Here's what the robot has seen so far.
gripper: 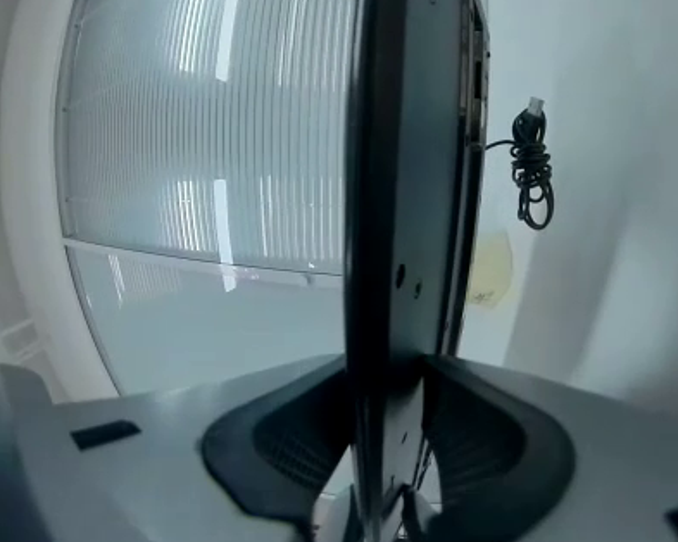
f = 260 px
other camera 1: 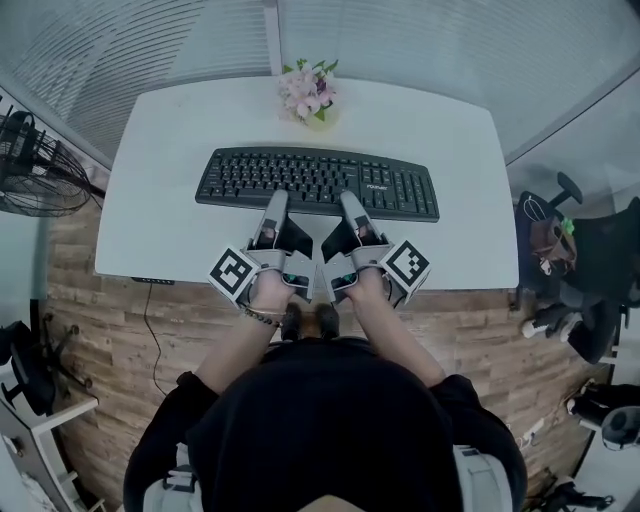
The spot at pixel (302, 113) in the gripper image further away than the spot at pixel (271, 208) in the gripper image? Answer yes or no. no
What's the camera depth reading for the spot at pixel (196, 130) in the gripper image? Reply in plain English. Measured from the camera, the spot at pixel (196, 130) in the gripper image is 55.8 centimetres away.
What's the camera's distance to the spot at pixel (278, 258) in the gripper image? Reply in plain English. The estimated depth of the spot at pixel (278, 258) in the gripper image from the camera is 63.8 centimetres.
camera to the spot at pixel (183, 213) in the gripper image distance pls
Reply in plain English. The photo places the spot at pixel (183, 213) in the gripper image at a depth of 65.2 centimetres.
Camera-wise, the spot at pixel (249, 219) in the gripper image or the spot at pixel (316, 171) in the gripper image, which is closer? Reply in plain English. Of the spot at pixel (316, 171) in the gripper image and the spot at pixel (249, 219) in the gripper image, the one nearer the lens is the spot at pixel (316, 171) in the gripper image.
